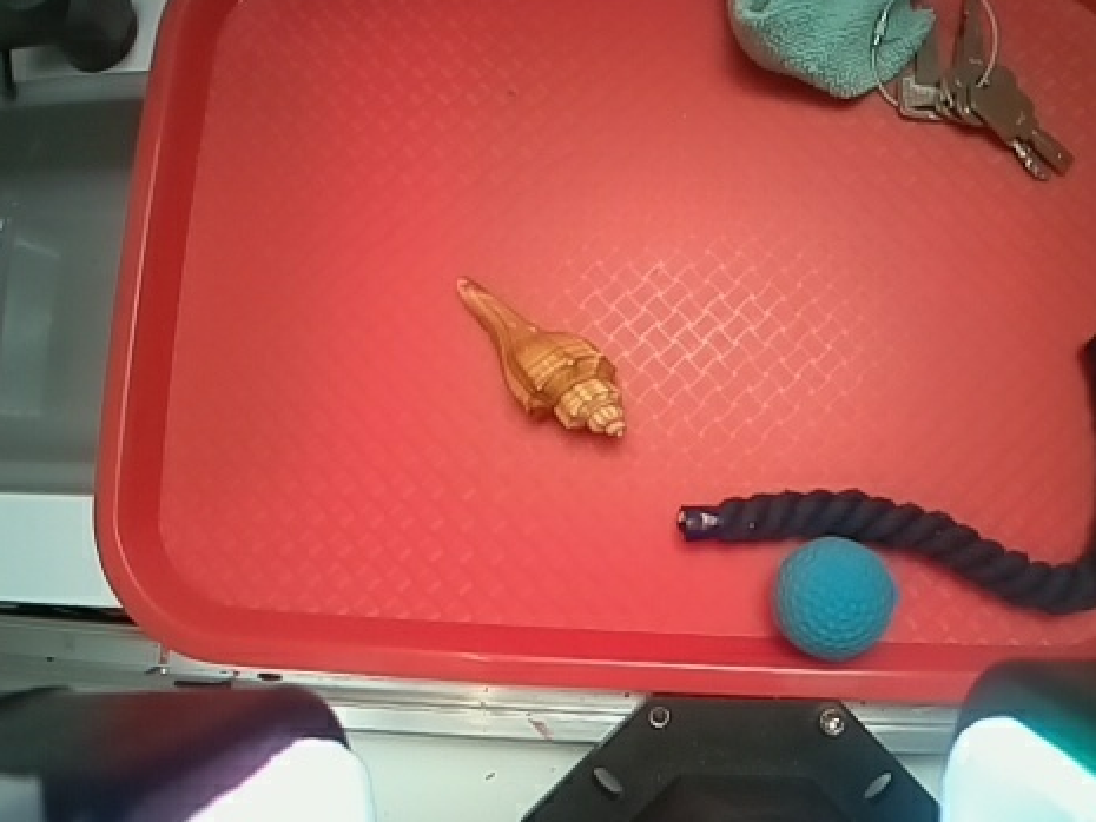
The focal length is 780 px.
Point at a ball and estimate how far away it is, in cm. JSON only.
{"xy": [833, 597], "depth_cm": 25.6}
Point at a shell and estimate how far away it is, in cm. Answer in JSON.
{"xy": [550, 363], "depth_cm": 27.0}
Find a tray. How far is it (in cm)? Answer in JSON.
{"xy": [149, 354], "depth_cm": 29.9}
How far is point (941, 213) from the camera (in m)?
0.300
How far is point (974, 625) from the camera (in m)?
0.282
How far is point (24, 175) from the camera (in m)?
0.323
